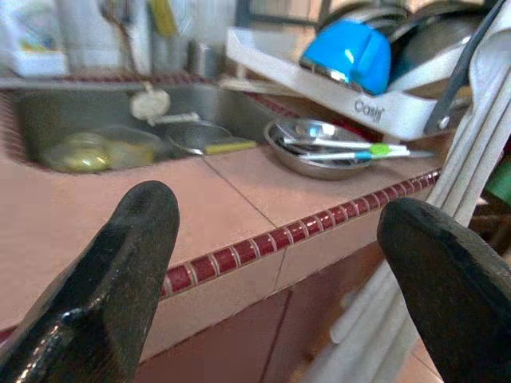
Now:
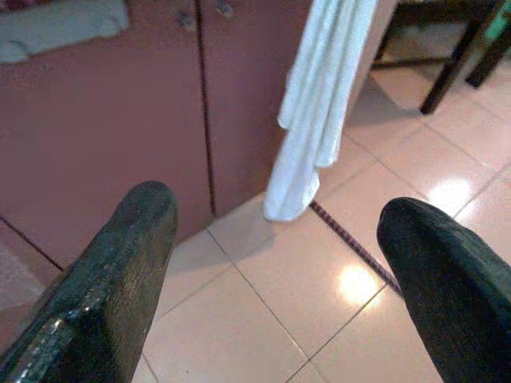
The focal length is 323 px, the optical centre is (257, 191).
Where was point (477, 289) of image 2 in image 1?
on the gripper
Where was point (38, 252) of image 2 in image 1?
out of view
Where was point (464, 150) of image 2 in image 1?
hidden
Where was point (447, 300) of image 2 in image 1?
on the gripper
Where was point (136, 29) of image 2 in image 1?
hidden
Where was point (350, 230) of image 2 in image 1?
out of view
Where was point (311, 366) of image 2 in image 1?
out of view
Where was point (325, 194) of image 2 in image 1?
out of view
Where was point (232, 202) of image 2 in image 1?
out of view
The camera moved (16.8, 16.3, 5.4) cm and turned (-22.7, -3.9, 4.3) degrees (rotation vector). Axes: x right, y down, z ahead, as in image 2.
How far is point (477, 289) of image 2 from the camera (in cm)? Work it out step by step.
Same point in image 1: it moves with the camera, so can't triangulate
Estimated depth ≈ 6.0 cm
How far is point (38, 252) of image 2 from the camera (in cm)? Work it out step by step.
Same point in image 1: out of view, so can't triangulate
Estimated depth ≈ 55.2 cm
